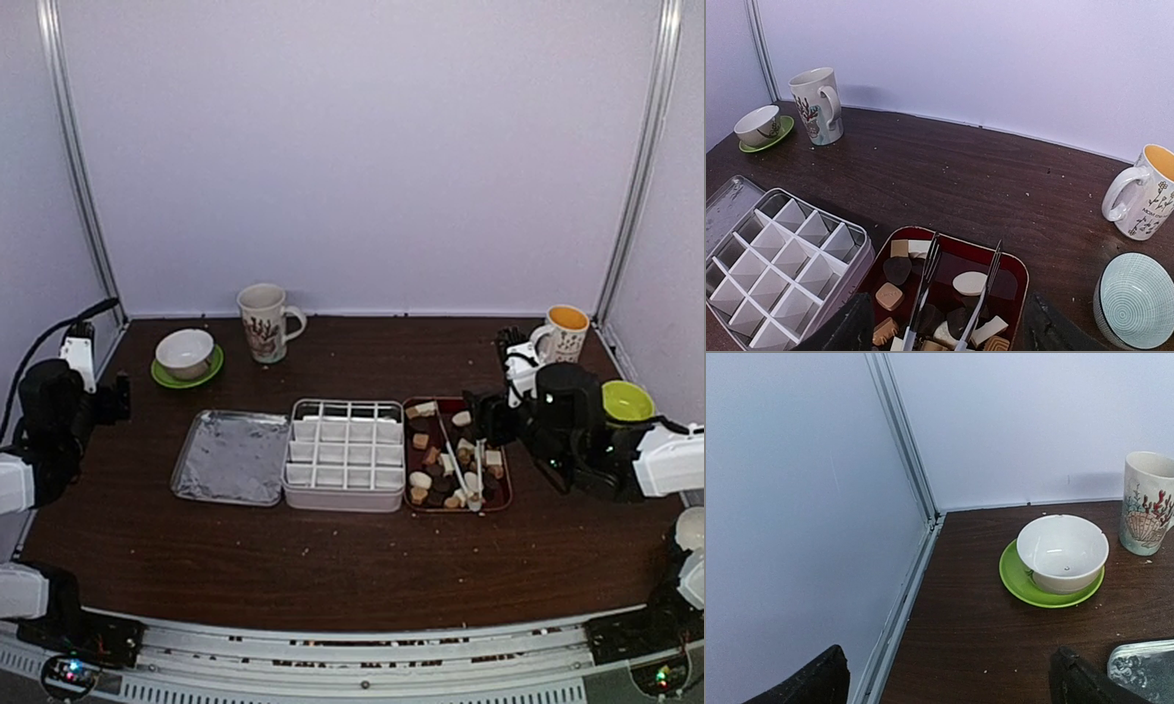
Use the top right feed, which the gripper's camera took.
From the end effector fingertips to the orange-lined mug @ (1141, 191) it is 299 mm.
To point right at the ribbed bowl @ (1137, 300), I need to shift 225 mm to the right and 129 mm down.
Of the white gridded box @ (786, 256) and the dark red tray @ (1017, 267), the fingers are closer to the dark red tray.
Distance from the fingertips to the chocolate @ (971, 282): 164 mm.
